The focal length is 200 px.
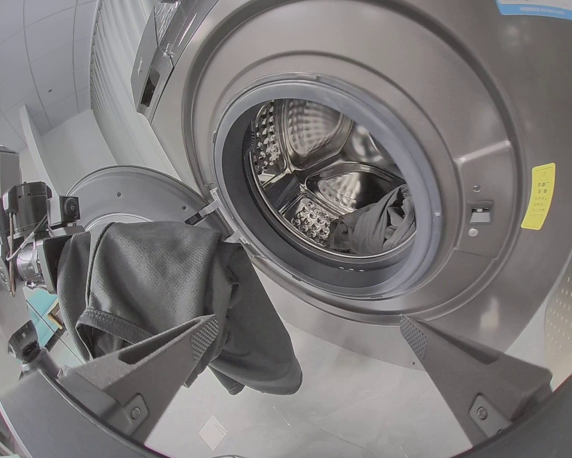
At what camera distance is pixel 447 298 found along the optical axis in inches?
6.99

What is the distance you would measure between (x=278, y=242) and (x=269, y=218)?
51 millimetres

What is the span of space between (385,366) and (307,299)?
293 millimetres

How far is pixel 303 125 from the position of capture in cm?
47.1

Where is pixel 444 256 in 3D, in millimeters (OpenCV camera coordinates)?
(152, 28, 152)

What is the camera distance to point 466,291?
6.04 inches

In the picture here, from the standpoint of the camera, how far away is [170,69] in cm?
19.4

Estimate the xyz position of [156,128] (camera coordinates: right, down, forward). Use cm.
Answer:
(-26.3, -19.6, 32.6)

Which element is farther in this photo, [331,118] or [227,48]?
[331,118]

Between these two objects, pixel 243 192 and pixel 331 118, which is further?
pixel 331 118

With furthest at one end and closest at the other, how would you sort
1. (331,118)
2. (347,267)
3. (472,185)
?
(331,118)
(347,267)
(472,185)

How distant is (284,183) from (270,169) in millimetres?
55

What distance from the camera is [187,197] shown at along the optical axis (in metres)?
0.331

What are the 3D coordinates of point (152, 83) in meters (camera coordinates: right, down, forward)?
(-0.224, -0.232, 0.237)

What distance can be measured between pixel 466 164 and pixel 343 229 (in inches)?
13.50

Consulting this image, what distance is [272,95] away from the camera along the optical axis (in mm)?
157

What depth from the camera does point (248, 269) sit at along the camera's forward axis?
0.185 metres

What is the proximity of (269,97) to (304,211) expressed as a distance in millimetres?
435

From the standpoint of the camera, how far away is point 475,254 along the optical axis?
5.07 inches

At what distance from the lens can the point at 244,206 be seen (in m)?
0.347

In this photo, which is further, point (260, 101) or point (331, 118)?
point (331, 118)

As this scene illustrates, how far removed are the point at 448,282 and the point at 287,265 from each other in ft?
0.868

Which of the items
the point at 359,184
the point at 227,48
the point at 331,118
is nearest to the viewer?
the point at 227,48
